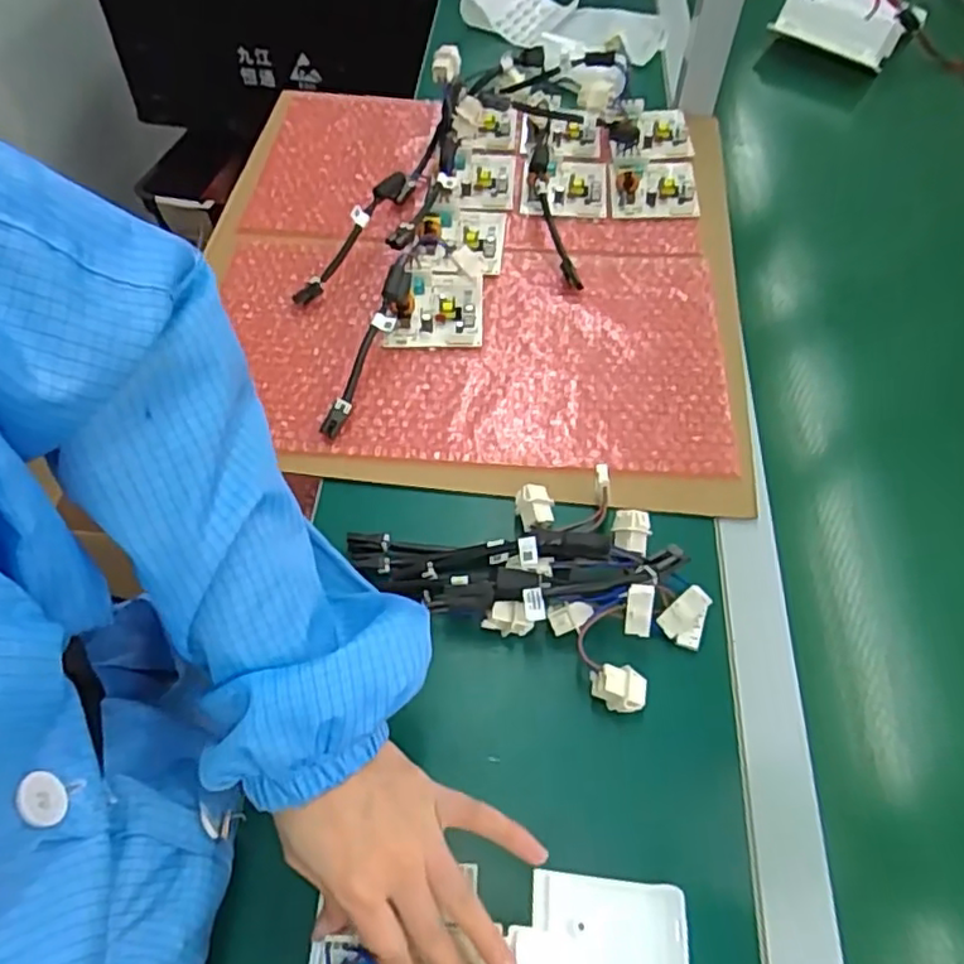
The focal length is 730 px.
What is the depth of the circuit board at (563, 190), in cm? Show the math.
Edge pixels: (521, 186), (607, 191)
True span ≈ 8.8 cm
Span in the image = sqrt((607 - 521)^2 + (191 - 186)^2) = 86 px
Depth = focal length * true span / span in the image = 730 * 8.8 / 86 = 74.7 cm
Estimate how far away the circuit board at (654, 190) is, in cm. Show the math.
Edge pixels: (610, 193), (696, 190)
True span ≈ 9.0 cm
Span in the image = sqrt((696 - 610)^2 + (193 - 190)^2) = 86 px
Depth = focal length * true span / span in the image = 730 * 9.0 / 86 = 76.4 cm
